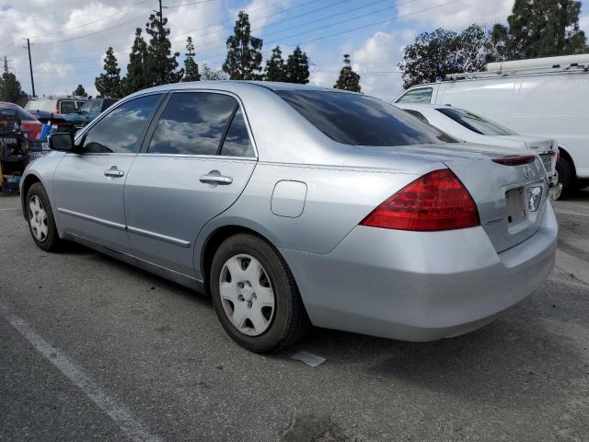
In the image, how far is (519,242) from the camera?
278 centimetres

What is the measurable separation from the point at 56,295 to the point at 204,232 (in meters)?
1.65

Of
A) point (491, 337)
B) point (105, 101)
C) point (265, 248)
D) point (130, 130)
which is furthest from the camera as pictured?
point (105, 101)

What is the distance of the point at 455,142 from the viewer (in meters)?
3.46

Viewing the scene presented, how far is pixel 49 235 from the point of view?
16.4 feet

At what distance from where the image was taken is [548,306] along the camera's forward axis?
3.91 metres

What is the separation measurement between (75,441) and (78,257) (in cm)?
310

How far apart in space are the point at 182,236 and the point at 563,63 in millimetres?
8807

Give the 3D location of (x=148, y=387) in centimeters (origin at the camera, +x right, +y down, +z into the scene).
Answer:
(-76, 86, 267)

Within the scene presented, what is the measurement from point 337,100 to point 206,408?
2054 mm

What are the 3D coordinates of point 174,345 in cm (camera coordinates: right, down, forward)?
(-74, 77, 315)

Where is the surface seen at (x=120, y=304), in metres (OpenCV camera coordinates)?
(-1.30, 0.62, 3.82)

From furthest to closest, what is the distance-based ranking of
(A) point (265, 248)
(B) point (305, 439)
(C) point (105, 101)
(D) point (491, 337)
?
1. (C) point (105, 101)
2. (D) point (491, 337)
3. (A) point (265, 248)
4. (B) point (305, 439)

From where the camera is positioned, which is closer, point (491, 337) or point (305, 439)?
point (305, 439)

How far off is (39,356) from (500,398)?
2.55m

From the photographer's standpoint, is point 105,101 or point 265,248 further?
point 105,101

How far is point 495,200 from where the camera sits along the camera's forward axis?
2549 millimetres

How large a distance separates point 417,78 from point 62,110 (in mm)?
20417

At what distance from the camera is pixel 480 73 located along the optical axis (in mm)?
10008

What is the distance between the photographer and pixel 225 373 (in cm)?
282

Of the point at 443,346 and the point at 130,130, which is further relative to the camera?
the point at 130,130

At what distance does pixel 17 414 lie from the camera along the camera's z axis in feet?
7.88

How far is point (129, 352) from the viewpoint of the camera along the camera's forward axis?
9.99 ft
